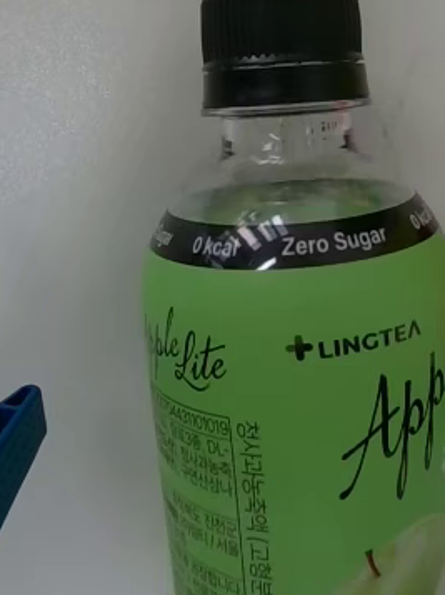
1. distance camera the bright green plastic bottle at (305, 407)
Use cm. Just the number.
10.9
2. distance camera the point at (130, 197)
Use cm. Just the number.
15.8
3. distance camera the point at (122, 547)
Use cm. Just the number.
18.6
4. distance camera the point at (337, 394)
Use cm. Just the number.
10.8
5. distance camera the point at (82, 530)
Use cm. Just the number.
18.3
